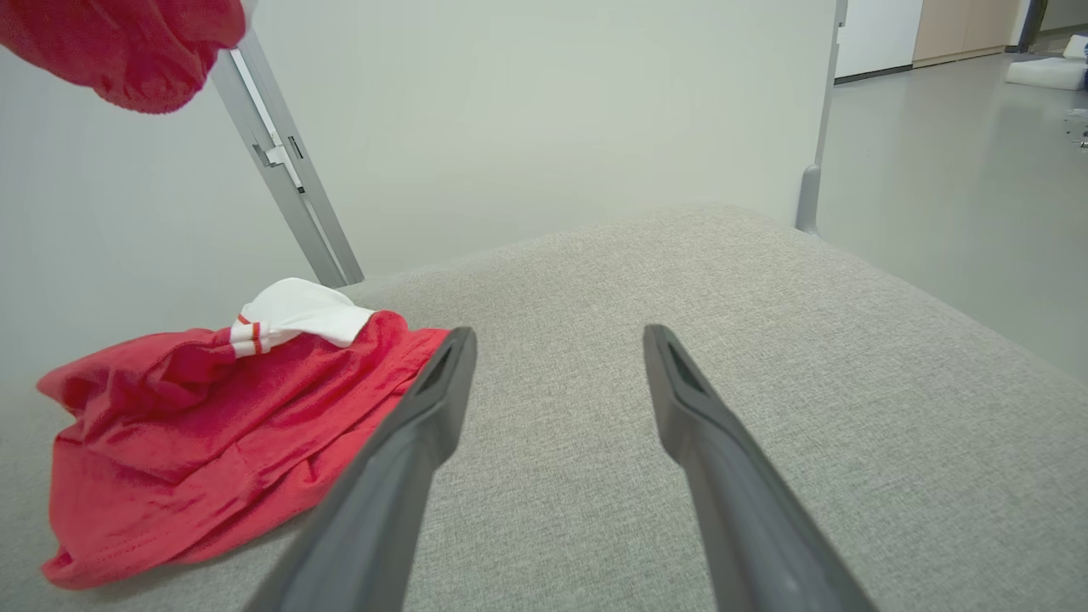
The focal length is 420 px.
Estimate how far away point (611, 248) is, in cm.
42.4
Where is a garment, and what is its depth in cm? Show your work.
Location: (228, 415)
Edges: (197, 329), (273, 526)
Size in the image = sqrt((273 - 197)**2 + (526 - 329)**2) = 211 px
True size ~ 11.2 cm
Depth = focal length * true size / size in the image = 420 * 11.2 / 211 = 22.3 cm
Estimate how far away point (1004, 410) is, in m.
0.200
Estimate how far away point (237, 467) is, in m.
0.214
